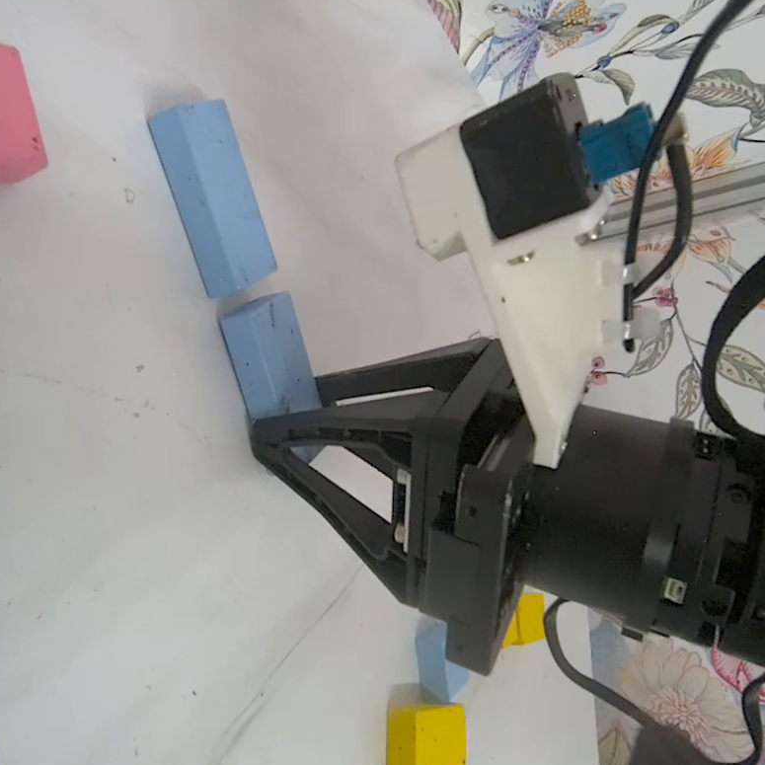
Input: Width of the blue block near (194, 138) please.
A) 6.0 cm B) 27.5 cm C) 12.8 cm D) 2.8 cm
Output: D)
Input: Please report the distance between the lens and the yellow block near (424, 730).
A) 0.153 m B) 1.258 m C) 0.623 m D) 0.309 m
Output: D)
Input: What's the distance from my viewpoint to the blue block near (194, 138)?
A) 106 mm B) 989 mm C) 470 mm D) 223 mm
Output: D)
